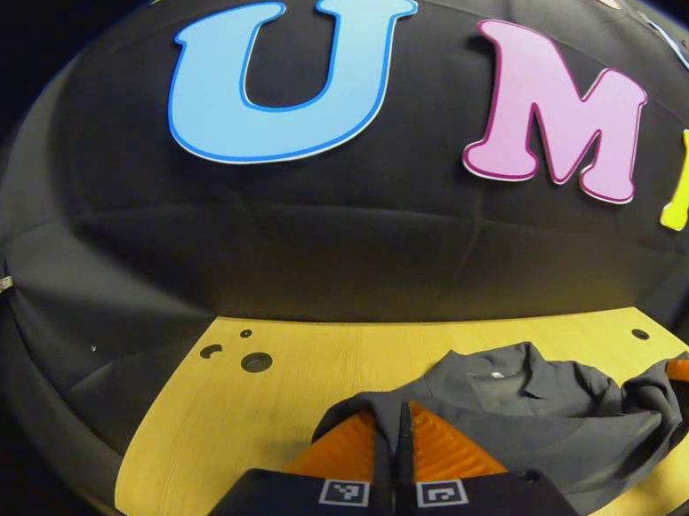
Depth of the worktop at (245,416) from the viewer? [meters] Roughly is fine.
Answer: The camera is 0.30 meters from the worktop at (245,416).
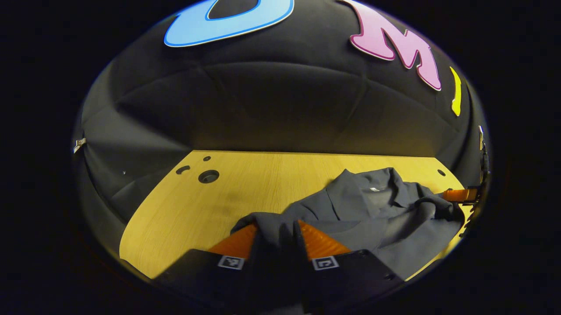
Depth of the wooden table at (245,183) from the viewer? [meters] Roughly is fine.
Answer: The camera is 0.27 meters from the wooden table at (245,183).
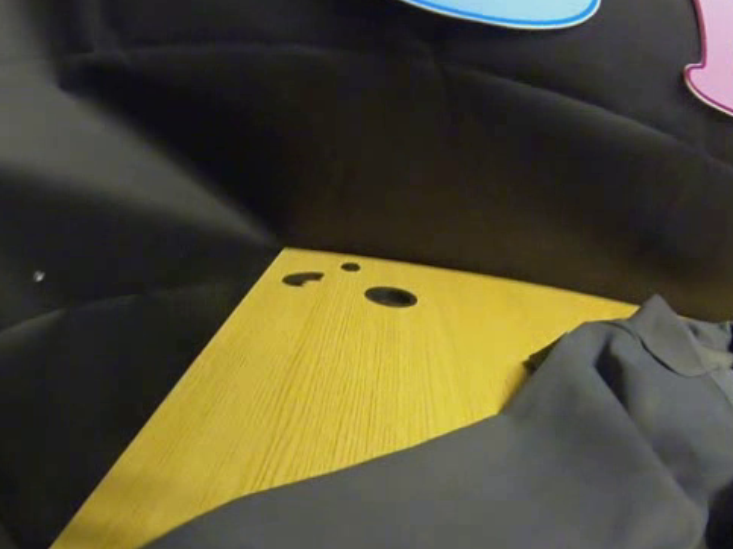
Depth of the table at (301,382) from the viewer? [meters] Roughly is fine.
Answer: The camera is 0.31 meters from the table at (301,382).
